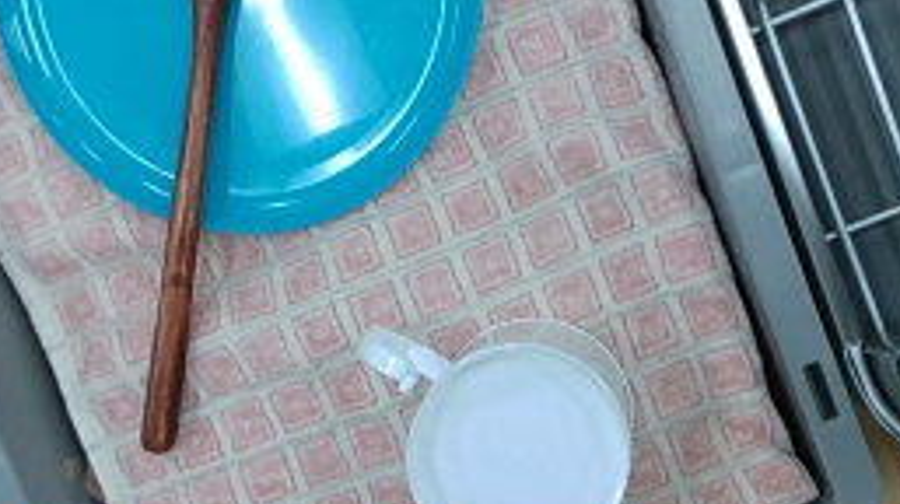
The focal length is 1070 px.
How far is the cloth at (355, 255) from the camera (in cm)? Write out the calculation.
True span: about 24.8 cm
Edge pixels: (55, 365), (680, 138)
Apparent span = sqrt((680 - 55)^2 + (365 - 138)^2) = 665 px
Depth = focal length * true span / apparent span = 1070 * 24.8 / 665 = 39.9 cm
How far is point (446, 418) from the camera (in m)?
0.32
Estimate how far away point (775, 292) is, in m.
0.35
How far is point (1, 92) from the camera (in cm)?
39.5
